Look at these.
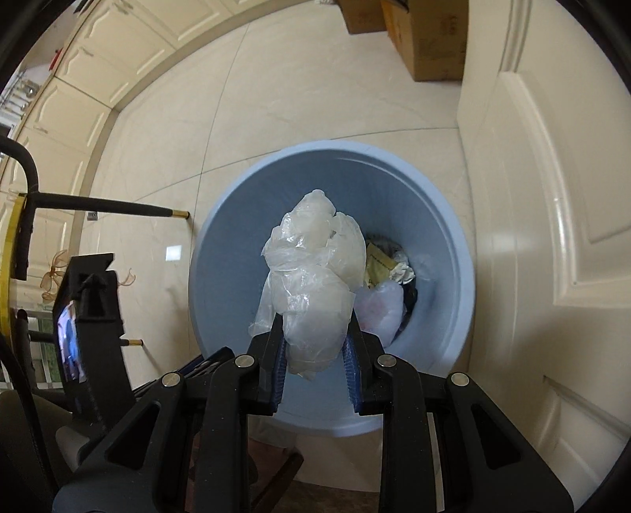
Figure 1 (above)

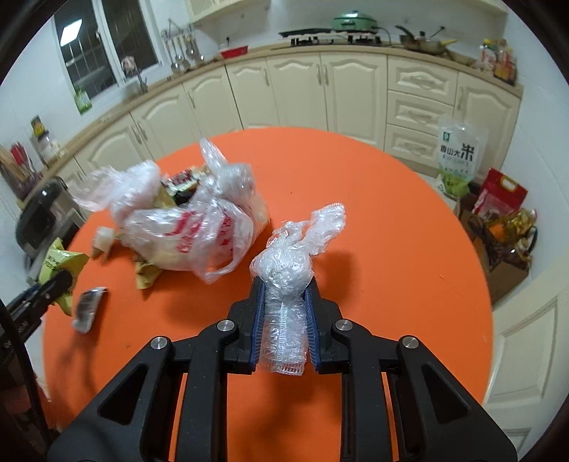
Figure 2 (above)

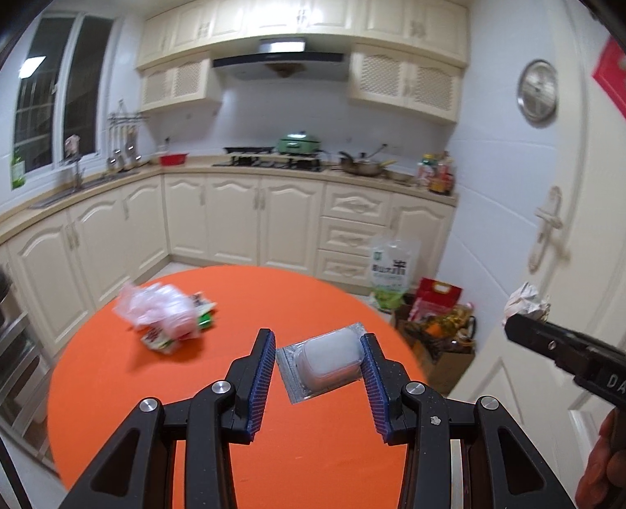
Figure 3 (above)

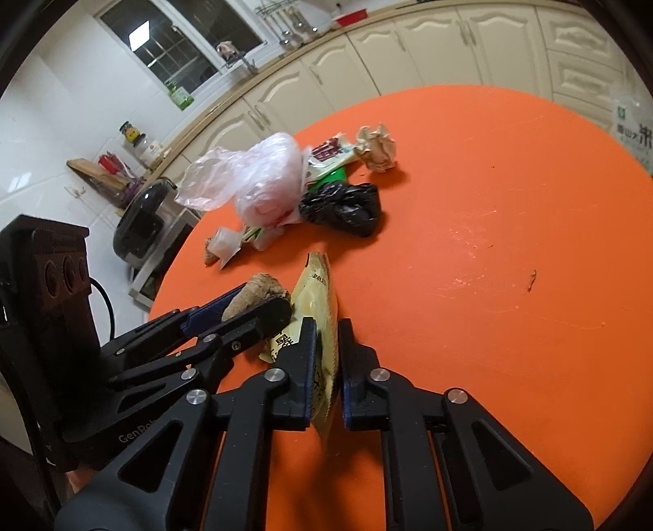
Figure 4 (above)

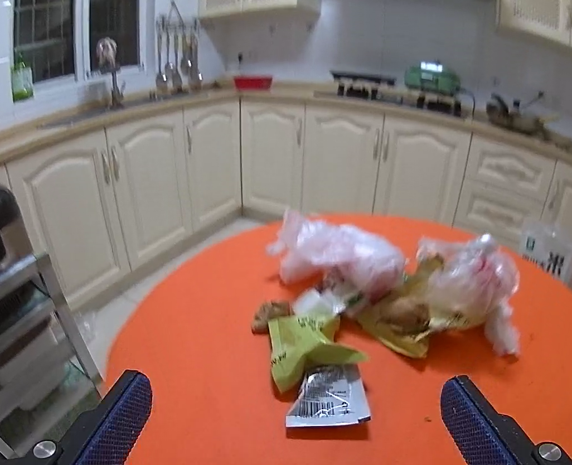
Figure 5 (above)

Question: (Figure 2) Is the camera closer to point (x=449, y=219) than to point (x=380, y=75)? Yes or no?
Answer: Yes

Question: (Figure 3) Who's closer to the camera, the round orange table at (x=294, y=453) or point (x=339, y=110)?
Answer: The round orange table at (x=294, y=453)

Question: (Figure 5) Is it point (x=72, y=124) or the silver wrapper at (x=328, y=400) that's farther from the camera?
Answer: Point (x=72, y=124)

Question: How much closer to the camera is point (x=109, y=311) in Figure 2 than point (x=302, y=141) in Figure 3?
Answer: 149.7 cm

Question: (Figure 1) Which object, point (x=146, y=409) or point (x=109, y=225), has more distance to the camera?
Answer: Point (x=109, y=225)

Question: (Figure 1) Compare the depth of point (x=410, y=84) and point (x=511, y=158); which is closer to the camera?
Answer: Point (x=511, y=158)

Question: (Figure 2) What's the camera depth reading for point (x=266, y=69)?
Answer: About 125.6 cm

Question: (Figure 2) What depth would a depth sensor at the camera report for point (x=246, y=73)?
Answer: About 134.6 cm

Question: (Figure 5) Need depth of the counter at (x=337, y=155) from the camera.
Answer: About 187.4 cm

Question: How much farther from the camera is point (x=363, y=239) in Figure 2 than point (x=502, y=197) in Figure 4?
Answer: 5.4 cm

